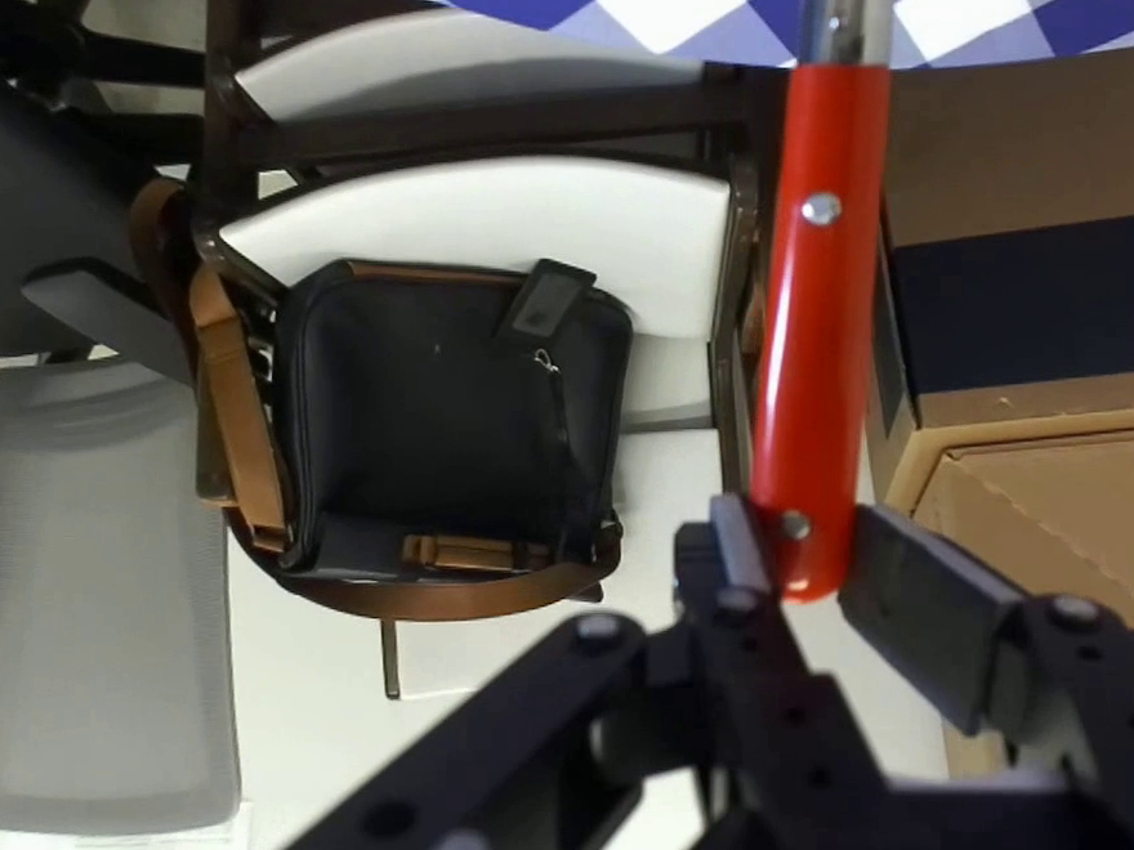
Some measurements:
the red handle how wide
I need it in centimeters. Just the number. 1.7
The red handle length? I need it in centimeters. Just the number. 8.8
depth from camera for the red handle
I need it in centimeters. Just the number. 15.4
